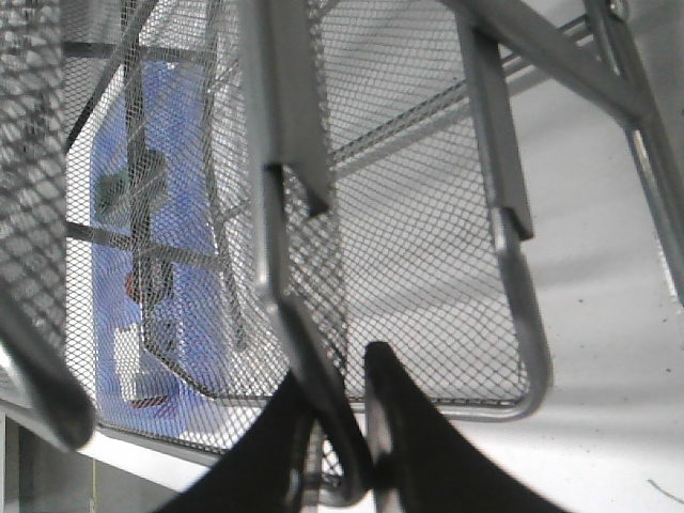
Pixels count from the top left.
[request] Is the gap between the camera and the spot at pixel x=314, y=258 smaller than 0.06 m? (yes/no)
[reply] no
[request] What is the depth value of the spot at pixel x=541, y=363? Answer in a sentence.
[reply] The range from the camera to the spot at pixel x=541, y=363 is 13.4 cm.
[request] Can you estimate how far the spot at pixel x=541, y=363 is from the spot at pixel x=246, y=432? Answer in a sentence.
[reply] The straight-line distance between the spot at pixel x=246, y=432 and the spot at pixel x=541, y=363 is 8.5 cm.
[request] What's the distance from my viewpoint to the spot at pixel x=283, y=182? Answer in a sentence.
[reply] From the viewpoint of this photo, the spot at pixel x=283, y=182 is 8.0 cm away.
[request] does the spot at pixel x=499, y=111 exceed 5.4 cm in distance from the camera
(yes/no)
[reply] yes
